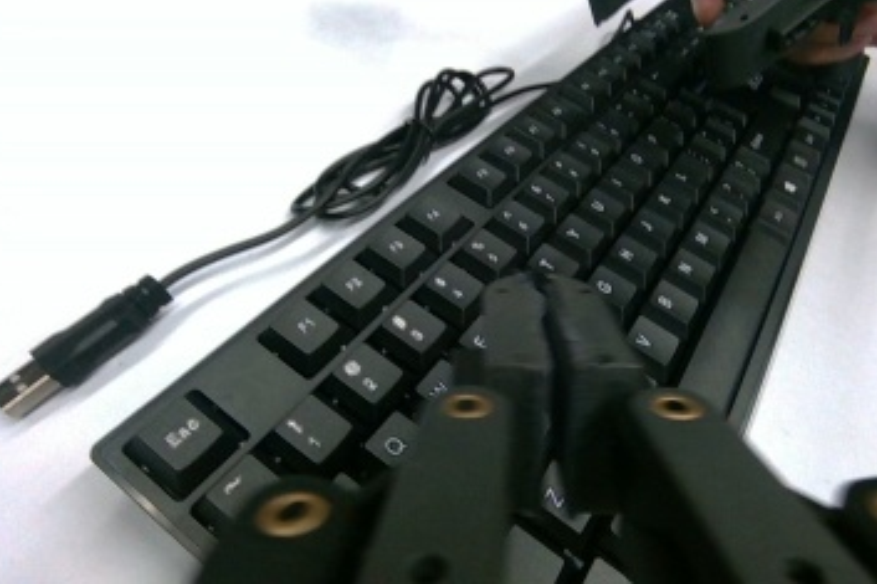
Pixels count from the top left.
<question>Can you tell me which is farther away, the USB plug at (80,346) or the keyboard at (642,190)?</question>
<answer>the keyboard</answer>
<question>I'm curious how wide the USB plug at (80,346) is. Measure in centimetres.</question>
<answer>1.3 cm</answer>
